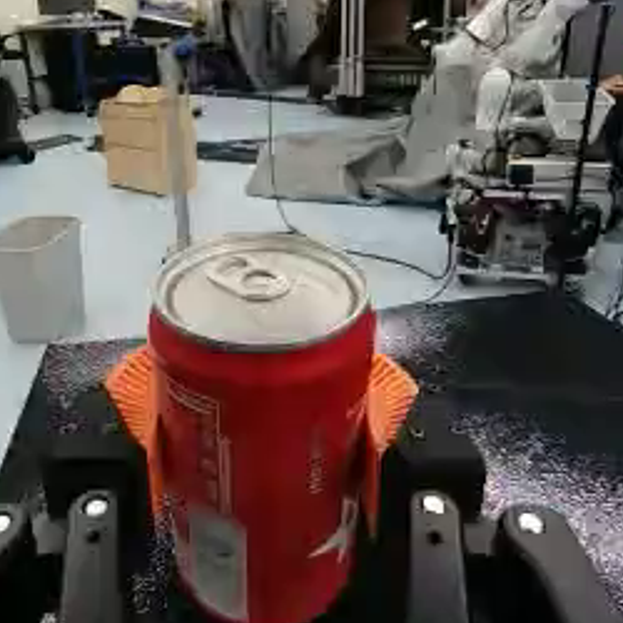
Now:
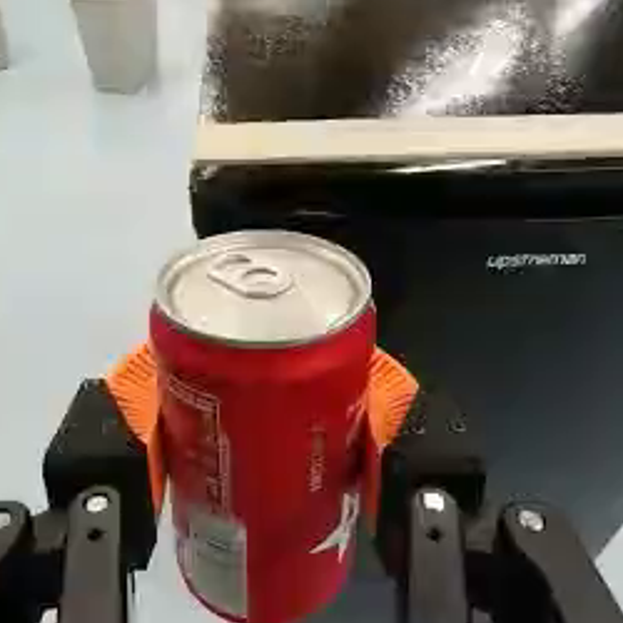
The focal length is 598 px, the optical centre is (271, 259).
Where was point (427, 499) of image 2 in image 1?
on the gripper
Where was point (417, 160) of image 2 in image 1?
out of view
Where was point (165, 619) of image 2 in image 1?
out of view
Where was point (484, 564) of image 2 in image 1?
on the gripper
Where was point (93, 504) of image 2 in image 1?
on the gripper
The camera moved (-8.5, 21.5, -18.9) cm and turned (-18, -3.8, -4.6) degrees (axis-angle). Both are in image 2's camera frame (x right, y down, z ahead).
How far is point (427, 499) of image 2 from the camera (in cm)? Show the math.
Same point in image 1: it moves with the camera, so can't triangulate
Estimated depth ≈ 13.0 cm
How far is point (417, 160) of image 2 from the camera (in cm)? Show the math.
Same point in image 1: out of view, so can't triangulate
Estimated depth ≈ 41.3 cm
